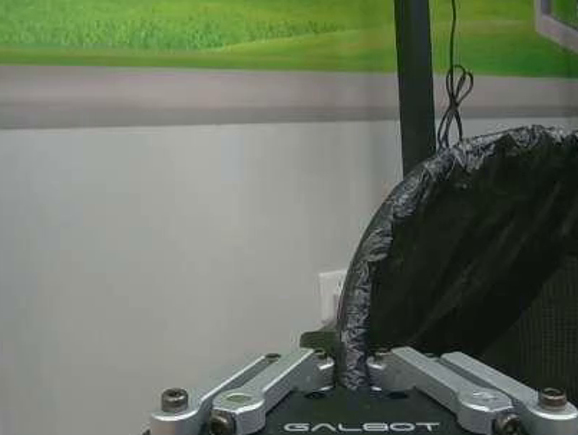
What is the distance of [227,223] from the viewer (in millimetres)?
902

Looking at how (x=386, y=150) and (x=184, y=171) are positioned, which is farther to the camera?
(x=386, y=150)

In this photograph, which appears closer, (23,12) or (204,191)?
(23,12)

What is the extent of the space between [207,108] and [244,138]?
0.248 feet

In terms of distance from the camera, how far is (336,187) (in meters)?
0.984

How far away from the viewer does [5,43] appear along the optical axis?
2.489 ft

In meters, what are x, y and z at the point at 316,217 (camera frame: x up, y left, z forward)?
(0.000, -0.047, 0.970)

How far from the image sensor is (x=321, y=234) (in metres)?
0.975

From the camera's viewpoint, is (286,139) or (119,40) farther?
(286,139)

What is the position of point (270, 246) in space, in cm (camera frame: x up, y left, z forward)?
(-4.7, 3.0, 93.5)

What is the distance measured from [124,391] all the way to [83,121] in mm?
397

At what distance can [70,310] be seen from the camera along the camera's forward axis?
80.8cm

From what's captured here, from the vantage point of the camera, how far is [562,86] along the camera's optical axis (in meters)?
1.219

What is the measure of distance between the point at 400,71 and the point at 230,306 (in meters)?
0.465

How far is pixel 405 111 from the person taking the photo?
898mm

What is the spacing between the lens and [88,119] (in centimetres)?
80.7

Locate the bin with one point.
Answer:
(542,276)

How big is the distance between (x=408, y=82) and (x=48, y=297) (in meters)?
0.622
